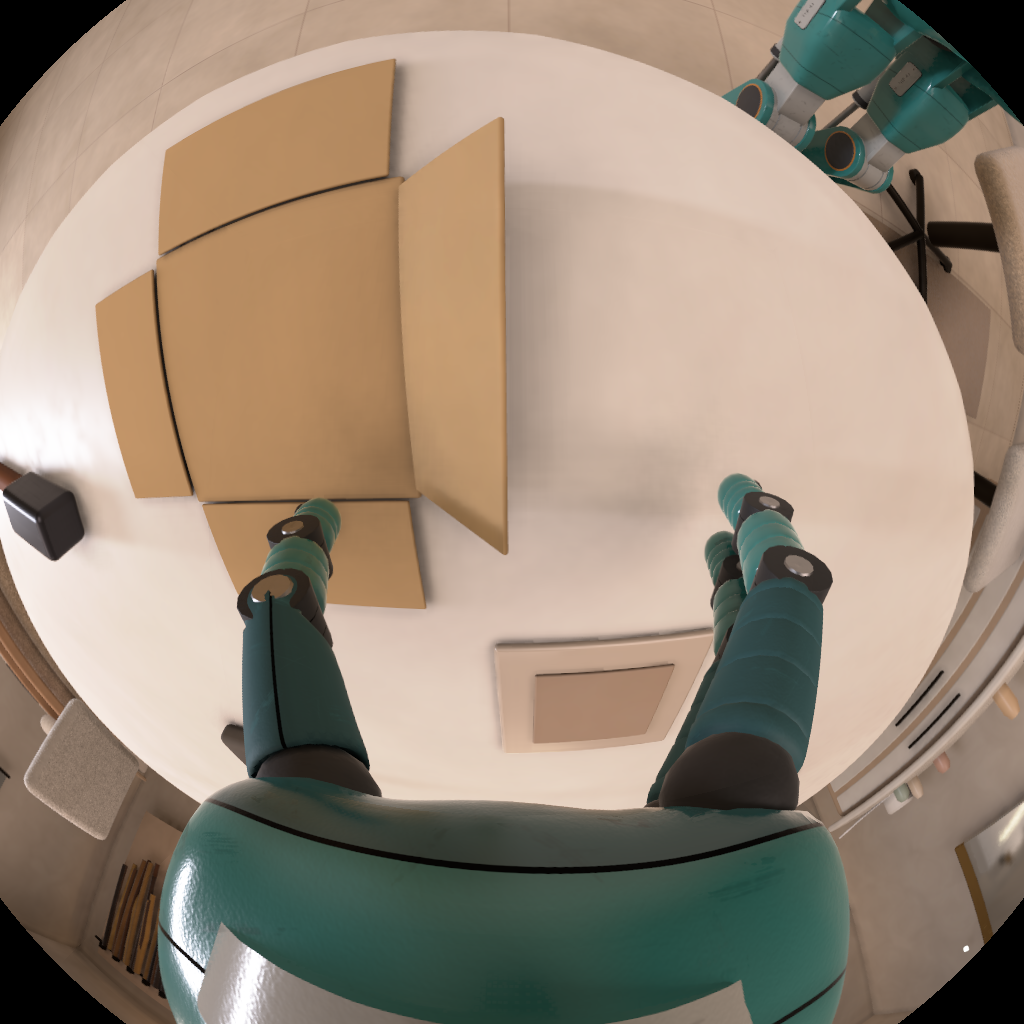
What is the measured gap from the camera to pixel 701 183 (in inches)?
3.81

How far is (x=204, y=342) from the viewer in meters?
0.12

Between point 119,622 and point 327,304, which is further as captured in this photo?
point 119,622

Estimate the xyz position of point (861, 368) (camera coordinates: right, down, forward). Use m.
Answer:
(0.173, -0.071, 0.126)

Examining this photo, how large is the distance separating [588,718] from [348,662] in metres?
0.16

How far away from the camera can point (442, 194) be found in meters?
0.08

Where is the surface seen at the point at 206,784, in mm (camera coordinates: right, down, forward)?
(-610, 544, 459)

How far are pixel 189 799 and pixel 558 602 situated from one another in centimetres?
495.4

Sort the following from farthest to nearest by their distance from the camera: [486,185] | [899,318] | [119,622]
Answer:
[119,622] → [899,318] → [486,185]

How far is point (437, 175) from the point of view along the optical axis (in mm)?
80

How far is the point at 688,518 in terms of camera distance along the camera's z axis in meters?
0.17

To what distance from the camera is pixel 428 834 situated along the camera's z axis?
0.03m

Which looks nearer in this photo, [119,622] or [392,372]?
[392,372]

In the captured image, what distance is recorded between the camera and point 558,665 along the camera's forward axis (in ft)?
0.67

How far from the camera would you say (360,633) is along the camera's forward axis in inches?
7.96

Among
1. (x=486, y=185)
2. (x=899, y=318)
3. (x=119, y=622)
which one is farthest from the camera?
(x=119, y=622)

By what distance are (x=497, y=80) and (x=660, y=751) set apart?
0.44 meters

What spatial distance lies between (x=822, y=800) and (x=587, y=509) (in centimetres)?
461.6

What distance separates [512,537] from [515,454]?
3.9 cm

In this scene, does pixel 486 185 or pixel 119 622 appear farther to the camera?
pixel 119 622

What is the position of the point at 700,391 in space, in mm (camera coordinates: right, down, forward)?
(76, -49, 138)

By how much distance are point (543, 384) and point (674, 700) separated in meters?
0.22

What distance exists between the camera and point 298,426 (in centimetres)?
14.2
